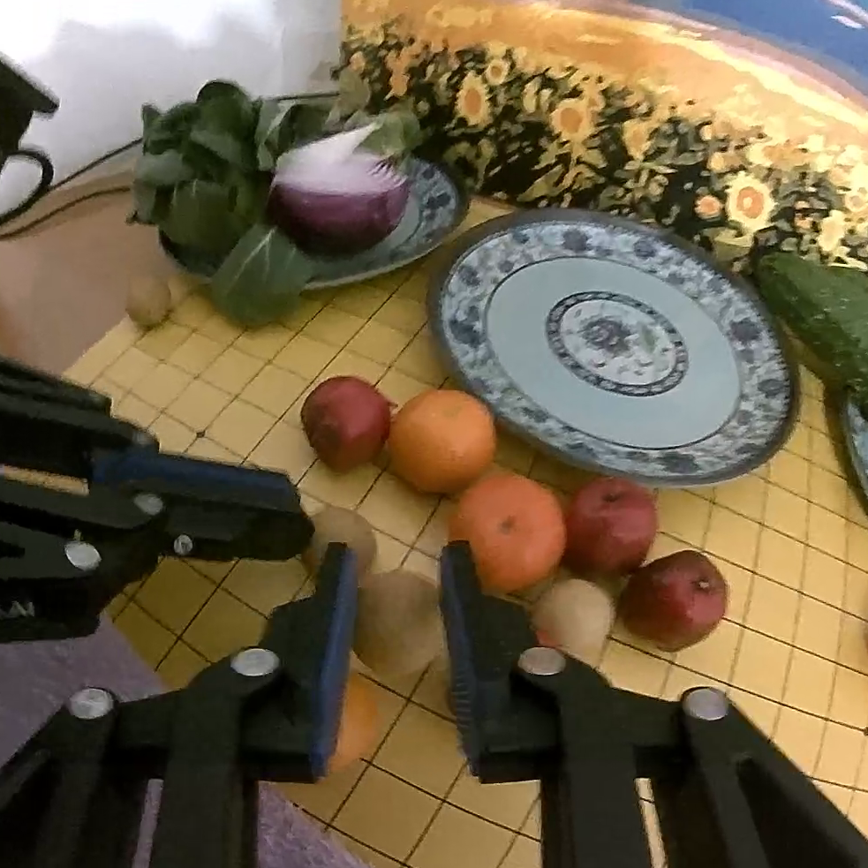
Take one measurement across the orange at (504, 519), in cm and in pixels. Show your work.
Actual size ~ 3.4 cm
Endpoints: (478, 481), (543, 577)
Size in the image = sqrt((543 - 478)**2 + (577 - 481)**2) = 116 px
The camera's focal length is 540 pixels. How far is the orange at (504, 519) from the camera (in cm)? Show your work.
Distance = focal length * actual size / size in the image = 540 * 3.4 / 116 = 15.8 cm
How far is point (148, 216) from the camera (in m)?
0.231
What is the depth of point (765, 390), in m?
0.203
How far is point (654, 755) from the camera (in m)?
0.061
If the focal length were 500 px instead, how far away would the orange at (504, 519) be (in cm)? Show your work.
Distance = focal length * actual size / size in the image = 500 * 3.4 / 116 = 14.7 cm
